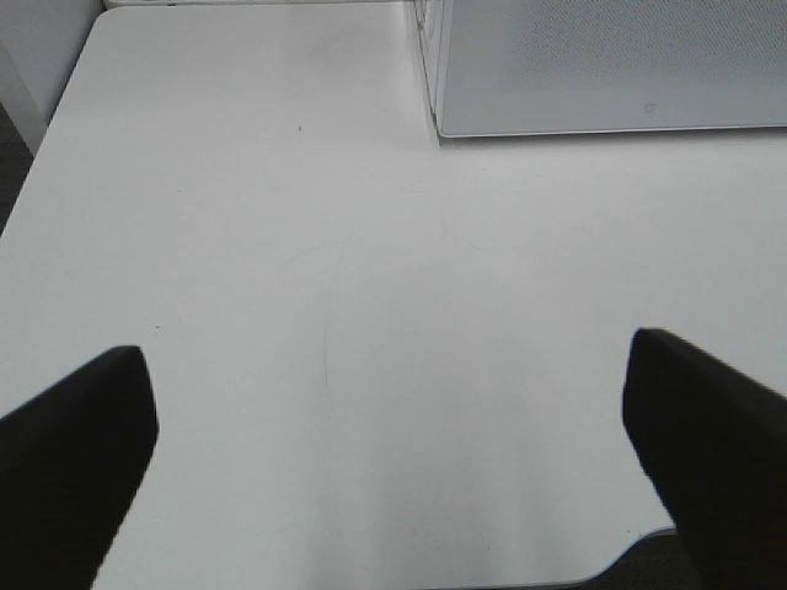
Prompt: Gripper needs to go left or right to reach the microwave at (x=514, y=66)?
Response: The microwave at (x=514, y=66)? right.

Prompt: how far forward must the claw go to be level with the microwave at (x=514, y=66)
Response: About 39.8 centimetres, forward only.

